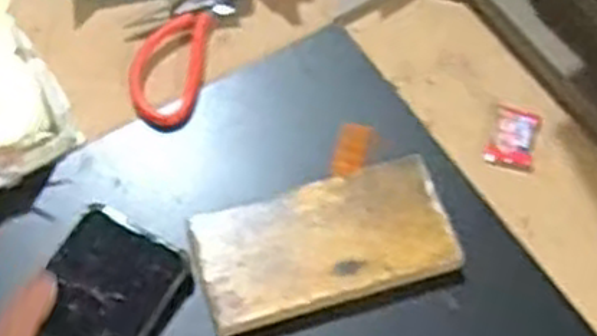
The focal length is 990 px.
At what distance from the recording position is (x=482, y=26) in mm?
690

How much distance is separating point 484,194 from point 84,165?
10.19 inches

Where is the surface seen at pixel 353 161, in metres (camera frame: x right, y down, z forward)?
(0.035, -0.004, 0.642)

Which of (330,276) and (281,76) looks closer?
(330,276)

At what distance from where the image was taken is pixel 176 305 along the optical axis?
0.584 meters

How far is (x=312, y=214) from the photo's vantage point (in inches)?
24.09

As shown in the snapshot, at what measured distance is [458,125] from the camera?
0.660 meters

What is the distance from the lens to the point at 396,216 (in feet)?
1.995

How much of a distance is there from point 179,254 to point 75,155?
0.343 ft

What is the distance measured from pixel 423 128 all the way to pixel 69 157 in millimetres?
235

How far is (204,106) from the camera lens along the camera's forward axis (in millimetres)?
653

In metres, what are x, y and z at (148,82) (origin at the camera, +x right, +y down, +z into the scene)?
(-0.103, -0.059, 0.674)

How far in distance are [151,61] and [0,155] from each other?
0.429 ft

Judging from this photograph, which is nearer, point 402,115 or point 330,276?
point 330,276

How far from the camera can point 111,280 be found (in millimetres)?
580

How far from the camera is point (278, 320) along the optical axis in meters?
0.577

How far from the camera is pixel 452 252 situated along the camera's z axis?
1.946 feet

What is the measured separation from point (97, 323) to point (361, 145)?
8.06 inches

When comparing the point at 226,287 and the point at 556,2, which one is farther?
the point at 556,2

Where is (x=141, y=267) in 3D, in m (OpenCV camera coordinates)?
(-0.094, 0.060, 0.588)

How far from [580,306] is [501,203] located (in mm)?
80
